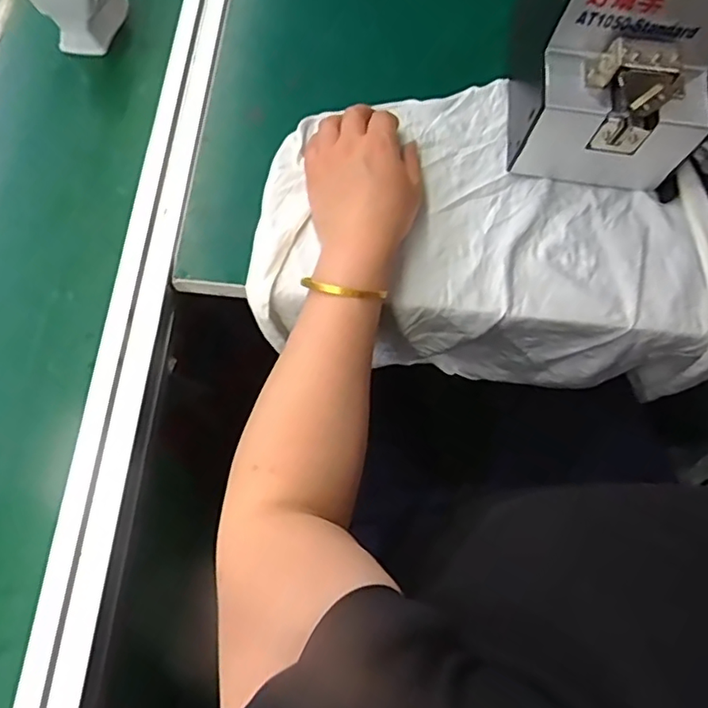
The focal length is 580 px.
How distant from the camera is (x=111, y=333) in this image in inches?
17.01

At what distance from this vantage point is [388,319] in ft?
1.568

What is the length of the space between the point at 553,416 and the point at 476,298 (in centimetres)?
56.0

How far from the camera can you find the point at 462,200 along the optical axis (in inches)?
19.65

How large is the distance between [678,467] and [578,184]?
60.1 centimetres

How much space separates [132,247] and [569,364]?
0.395 meters

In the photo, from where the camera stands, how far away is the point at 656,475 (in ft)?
3.068

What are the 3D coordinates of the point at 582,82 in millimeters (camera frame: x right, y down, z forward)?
(168, -202, 450)

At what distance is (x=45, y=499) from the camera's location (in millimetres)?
395

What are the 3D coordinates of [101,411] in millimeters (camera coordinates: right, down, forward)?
(-185, 42, 413)

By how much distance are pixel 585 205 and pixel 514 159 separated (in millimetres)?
71

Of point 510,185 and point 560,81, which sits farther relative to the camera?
point 510,185

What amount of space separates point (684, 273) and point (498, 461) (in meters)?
0.544

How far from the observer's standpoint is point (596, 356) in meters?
0.523

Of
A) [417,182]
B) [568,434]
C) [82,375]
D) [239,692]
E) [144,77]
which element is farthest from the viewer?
[568,434]

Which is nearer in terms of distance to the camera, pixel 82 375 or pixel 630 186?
pixel 82 375

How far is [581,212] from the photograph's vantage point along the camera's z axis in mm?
503

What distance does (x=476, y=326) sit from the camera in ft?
1.573

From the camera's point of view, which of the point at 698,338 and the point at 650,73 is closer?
the point at 650,73

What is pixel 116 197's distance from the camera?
1.588 feet

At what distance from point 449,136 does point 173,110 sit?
24.3 centimetres

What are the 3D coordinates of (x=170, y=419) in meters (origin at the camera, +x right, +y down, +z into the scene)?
(-0.289, 0.103, 0.891)

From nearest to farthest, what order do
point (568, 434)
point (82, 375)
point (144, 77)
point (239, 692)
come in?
1. point (239, 692)
2. point (82, 375)
3. point (144, 77)
4. point (568, 434)
